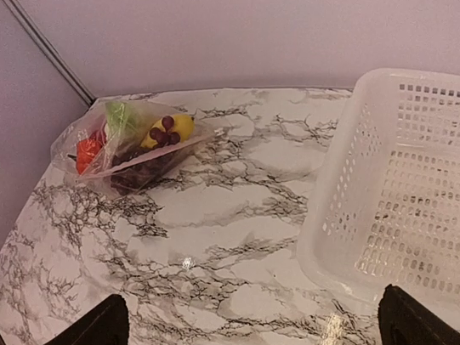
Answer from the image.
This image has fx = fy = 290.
how far is the bag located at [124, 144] away from the gripper tips -> 43.5 cm
Distance from the end of the fingers to the white lattice plastic basket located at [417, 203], please. -> 30.0 cm
